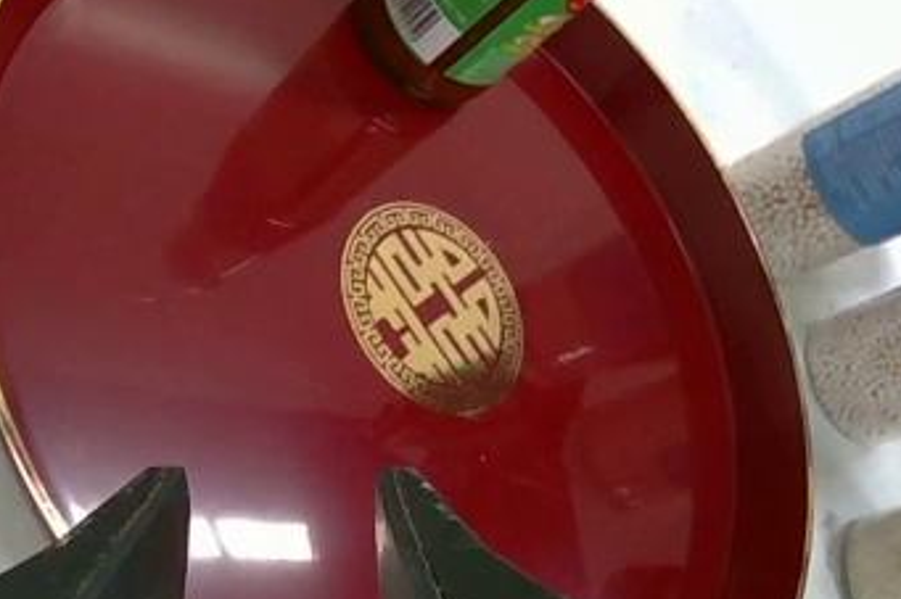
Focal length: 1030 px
The gold emblem and the red tray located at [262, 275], which one is more close to the robot fingers?
It's the red tray that's closer.
